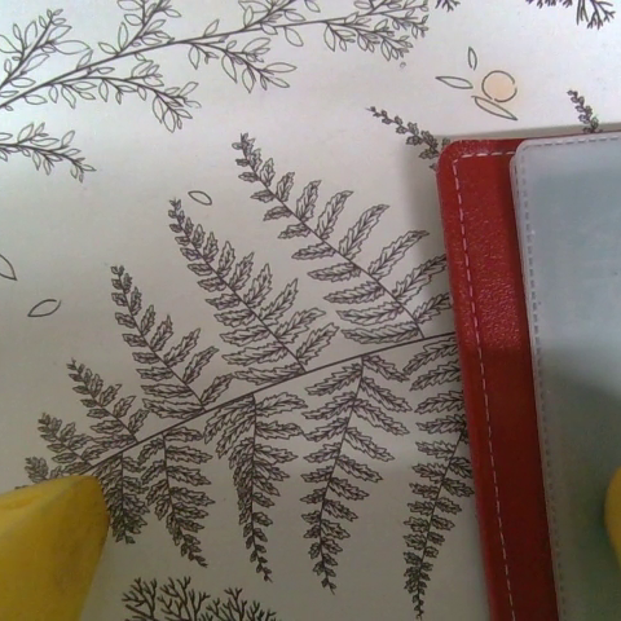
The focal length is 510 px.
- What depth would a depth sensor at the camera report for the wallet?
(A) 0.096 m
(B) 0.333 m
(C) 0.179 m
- A
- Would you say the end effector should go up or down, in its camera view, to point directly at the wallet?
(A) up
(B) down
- A
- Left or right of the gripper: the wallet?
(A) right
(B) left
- A
